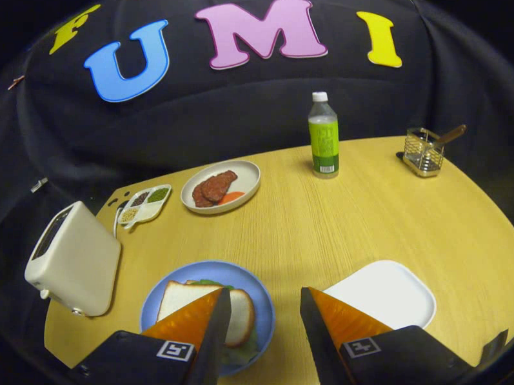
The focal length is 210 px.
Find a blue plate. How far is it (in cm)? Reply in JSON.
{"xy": [216, 271], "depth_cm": 29.4}
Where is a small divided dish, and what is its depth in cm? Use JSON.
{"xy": [141, 209], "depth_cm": 49.1}
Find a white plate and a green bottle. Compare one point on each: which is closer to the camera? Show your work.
White plate: pixel (247, 171), depth: about 53.0 cm
Green bottle: pixel (322, 114), depth: about 36.1 cm
Comparison: 36.1 < 53.0
Closer to the camera: green bottle
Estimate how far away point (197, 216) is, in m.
0.450
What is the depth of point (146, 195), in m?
0.556
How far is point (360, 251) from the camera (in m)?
0.291
